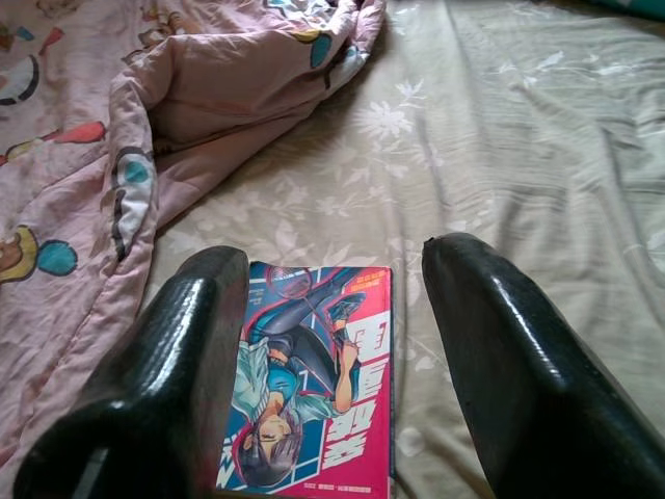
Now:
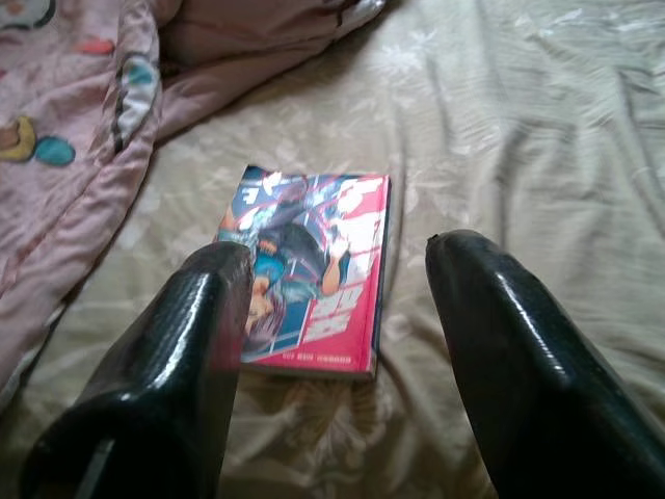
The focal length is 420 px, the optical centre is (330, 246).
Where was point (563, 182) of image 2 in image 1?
[559, 260]
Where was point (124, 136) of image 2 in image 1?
[125, 242]
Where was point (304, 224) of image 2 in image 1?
[312, 327]
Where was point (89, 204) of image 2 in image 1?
[99, 322]
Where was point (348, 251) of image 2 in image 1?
[357, 359]
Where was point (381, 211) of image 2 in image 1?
[386, 310]
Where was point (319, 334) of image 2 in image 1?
[337, 459]
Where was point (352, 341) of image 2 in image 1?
[370, 468]
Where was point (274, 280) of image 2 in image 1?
[288, 396]
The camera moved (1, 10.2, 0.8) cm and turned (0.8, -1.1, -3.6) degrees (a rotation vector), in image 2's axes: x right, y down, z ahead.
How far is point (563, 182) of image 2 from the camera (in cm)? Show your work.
Match in image 1: (559, 260)
Lens distortion: small
Without the rotation = (559, 260) rotated by (-0.8, 1.1, 3.6) degrees = (568, 281)
Shift in y = 281 − 182 = 99 px
Pixels from centre = 281 − 246 = 35 px
Depth = (focal length × move down − pixels from centre × move ahead) / shift = (420 × 10.2 − 35 × 0.8) / 99 = (4284 − 28) / 99 = 4256 / 99 = 43.0 cm
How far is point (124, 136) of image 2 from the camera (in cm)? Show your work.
Match in image 1: (125, 242)
Lens distortion: small
Without the rotation = (125, 242) rotated by (-0.8, 1.1, 3.6) degrees = (135, 235)
Shift in y = 235 − 136 = 99 px
Pixels from centre = 235 − 246 = -11 px
Depth = (focal length × move down − pixels from centre × move ahead) / shift = (420 × 10.2 − (-11) × 0.8) / 99 = (4284 − (-8.8)) / 99 = 4292.8 / 99 = 43.4 cm
